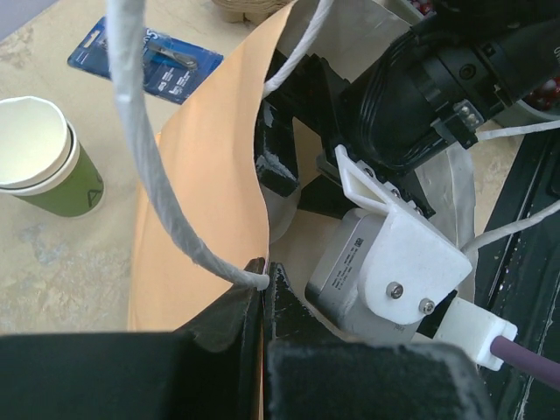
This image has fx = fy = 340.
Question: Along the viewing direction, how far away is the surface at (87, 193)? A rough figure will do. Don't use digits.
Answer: Thirty-six centimetres

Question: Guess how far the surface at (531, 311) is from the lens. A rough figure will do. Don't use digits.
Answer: Forty centimetres

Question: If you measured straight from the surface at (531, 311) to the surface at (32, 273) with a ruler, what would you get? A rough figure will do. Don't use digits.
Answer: Fifty-seven centimetres

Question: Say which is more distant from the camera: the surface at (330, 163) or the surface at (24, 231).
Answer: The surface at (24, 231)

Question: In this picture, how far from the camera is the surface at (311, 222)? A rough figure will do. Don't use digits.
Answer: Thirty-two centimetres

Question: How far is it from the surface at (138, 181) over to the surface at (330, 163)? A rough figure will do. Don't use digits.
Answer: Thirty-four centimetres

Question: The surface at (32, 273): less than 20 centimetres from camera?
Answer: No

